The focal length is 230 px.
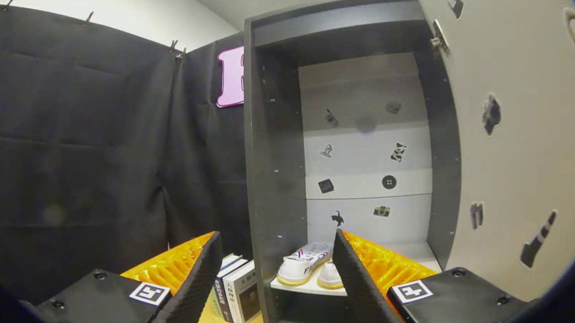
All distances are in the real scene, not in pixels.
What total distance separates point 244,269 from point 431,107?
2.187 ft

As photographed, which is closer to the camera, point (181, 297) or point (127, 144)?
point (181, 297)

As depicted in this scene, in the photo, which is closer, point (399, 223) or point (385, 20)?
point (385, 20)

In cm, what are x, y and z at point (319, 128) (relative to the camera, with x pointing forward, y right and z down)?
(62.2, 8.8, -10.2)

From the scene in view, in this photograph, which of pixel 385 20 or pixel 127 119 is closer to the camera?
pixel 385 20

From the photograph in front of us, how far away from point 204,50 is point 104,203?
31.36 inches

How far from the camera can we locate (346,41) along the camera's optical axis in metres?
0.421

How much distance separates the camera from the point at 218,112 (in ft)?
2.660

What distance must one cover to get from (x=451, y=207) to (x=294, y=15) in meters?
0.522

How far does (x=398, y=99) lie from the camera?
0.548 metres

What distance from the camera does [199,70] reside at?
32.84 inches

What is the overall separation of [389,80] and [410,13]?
10.31 inches

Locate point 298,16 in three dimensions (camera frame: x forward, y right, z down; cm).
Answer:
(37.2, 2.4, -32.4)

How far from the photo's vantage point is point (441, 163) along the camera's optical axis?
429 millimetres

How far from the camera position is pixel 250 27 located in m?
0.393

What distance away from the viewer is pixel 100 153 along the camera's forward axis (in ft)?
2.048

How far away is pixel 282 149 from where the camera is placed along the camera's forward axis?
501mm

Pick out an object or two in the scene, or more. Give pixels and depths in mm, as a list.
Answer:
- low shelf [310, 289]: 376 mm
- shoe cabinet [275, 176]: 469 mm
